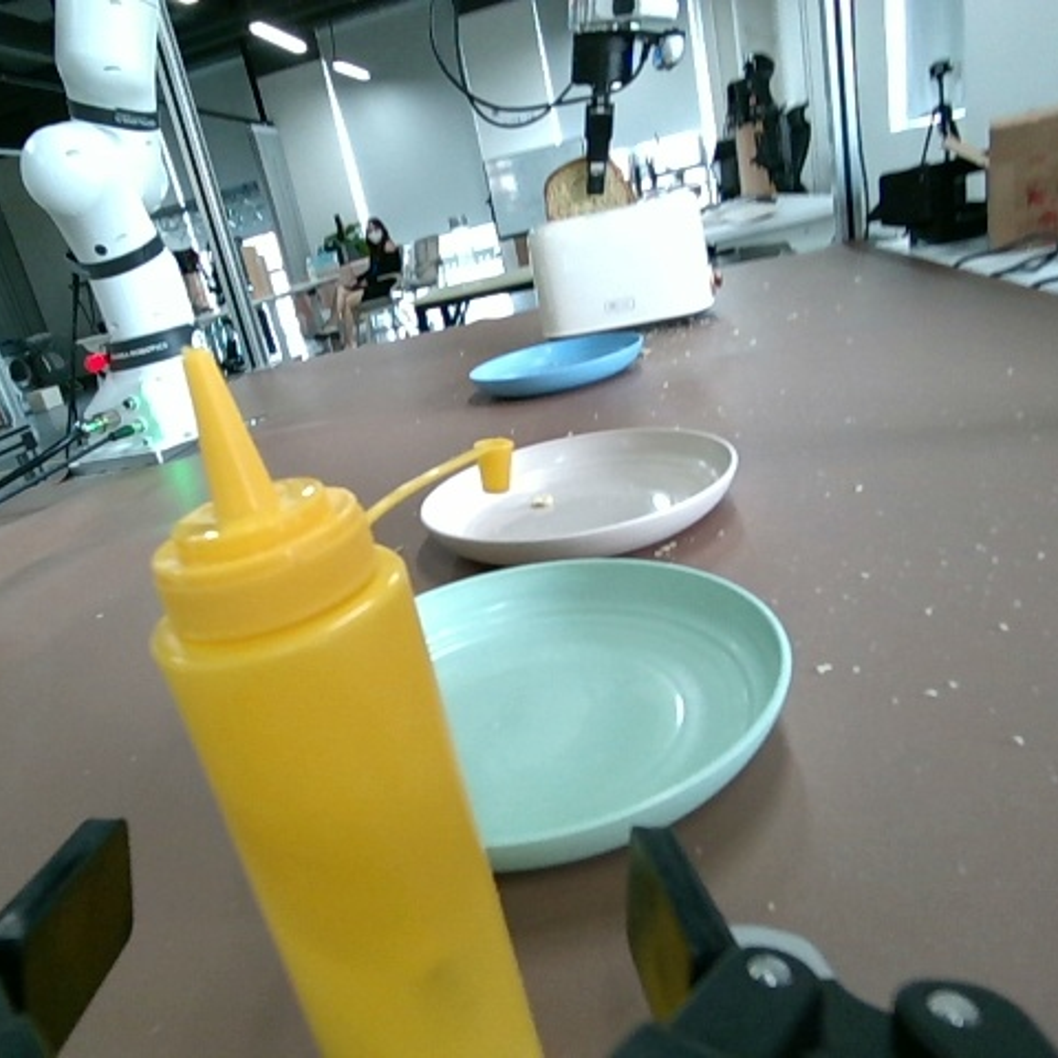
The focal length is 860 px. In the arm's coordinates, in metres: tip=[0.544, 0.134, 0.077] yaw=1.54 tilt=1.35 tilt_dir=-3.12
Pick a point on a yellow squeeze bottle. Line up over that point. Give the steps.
Yellow squeeze bottle: pixel (289, 638)
Where the gripper would land: (388, 843)
Error right in the picture ≈ -0.002 m
Error up in the picture ≈ -0.011 m, ignoring height (the point only appears above the landing spot because of the viewpoint)
Picture right, in the arm's axes = (cos(yaw), sin(yaw)) = (cos(1.54), sin(1.54)) = (0.031, 1.000)
Picture up, in the arm's axes = (-sin(yaw), cos(yaw)) = (-1.000, 0.031)
Move = error right × picture right + error up × picture up = -0.002 × (0.031, 1.000) + (-0.011) × (-1.000, 0.031) = (0.011, -0.002) m
Goal = tip + move = (0.544, 0.134) + (0.011, -0.002) = (0.555, 0.132) m
Length of the move = √(0.011² + (-0.002)²) = 0.011 m
Lined up before moving (within 0.02 m)? 0.011 < 0.02, so yes
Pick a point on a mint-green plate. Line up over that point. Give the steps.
Mint-green plate: pixel (611, 688)
Where the gripper would land: (388, 843)
Error right in the picture ≈ 0.063 m
Error up in the picture ≈ 0.167 m
Picture right, in the arm's axes = (cos(yaw), sin(yaw)) = (cos(1.54), sin(1.54)) = (0.031, 1.000)
Picture up, in the arm's axes = (-sin(yaw), cos(yaw)) = (-1.000, 0.031)
Move = error right × picture right + error up × picture up = 0.063 × (0.031, 1.000) + 0.167 × (-1.000, 0.031) = (-0.165, 0.068) m
Goal = tip + move = (0.544, 0.134) + (-0.165, 0.068) = (0.379, 0.202) m
Length of the move = √((-0.165)² + 0.068²) = 0.178 m
Lined up before moving (within 0.02 m)? 0.178 ≥ 0.02, so no
